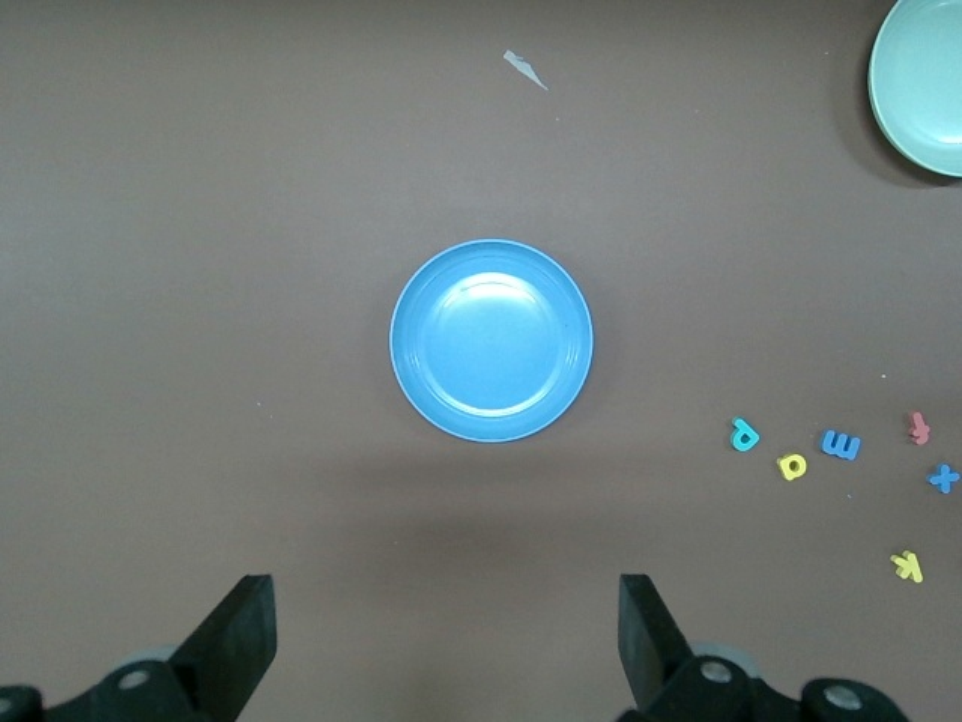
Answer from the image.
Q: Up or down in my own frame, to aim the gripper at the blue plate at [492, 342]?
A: Up
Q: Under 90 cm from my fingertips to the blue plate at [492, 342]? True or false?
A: True
